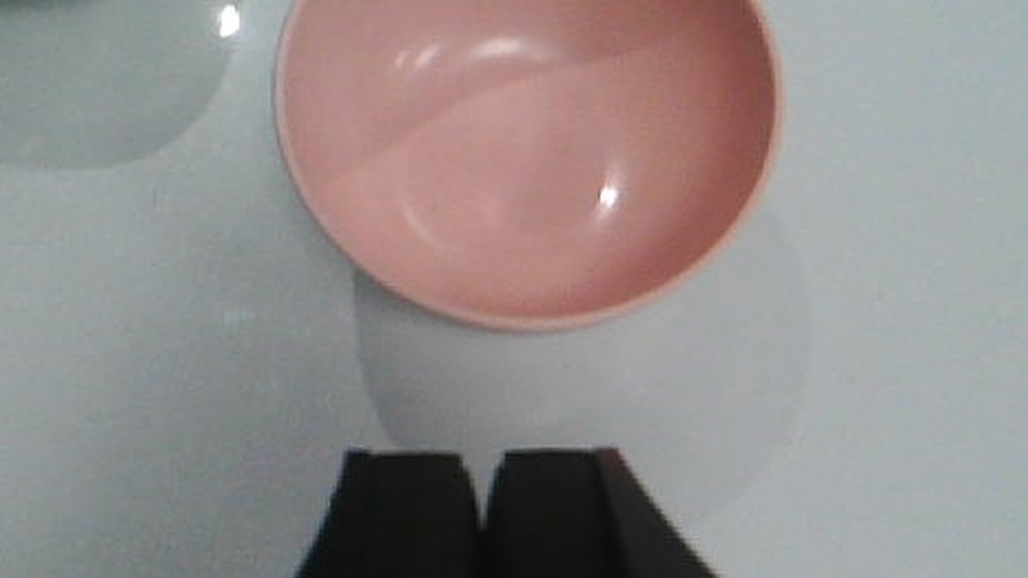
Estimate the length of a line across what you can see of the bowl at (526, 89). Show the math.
True size ≈ 14.0 cm
Edges: (275, 99), (778, 99)
Size in pixels = 778 − 275 = 503 px
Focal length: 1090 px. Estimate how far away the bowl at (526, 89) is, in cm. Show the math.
Depth = focal length × true size / size in pixels = 1090 × 14.0 / 503 = 30.3 cm
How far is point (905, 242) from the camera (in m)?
0.34
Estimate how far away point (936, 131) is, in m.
0.35
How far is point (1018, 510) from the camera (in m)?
0.31
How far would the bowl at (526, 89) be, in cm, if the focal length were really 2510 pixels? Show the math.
Depth = focal length × true size / size in pixels = 2510 × 14.0 / 503 = 69.9 cm
